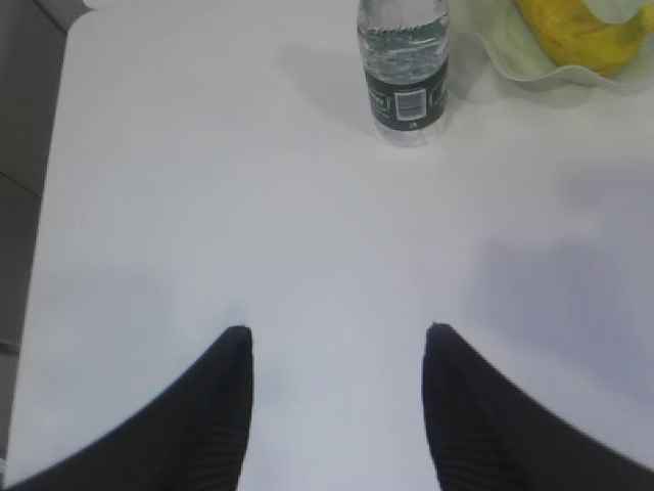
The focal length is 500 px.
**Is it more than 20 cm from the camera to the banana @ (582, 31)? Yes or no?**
yes

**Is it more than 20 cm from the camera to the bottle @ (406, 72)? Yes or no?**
yes

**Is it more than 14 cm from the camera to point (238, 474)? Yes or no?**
no

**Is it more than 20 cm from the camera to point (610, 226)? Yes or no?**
yes

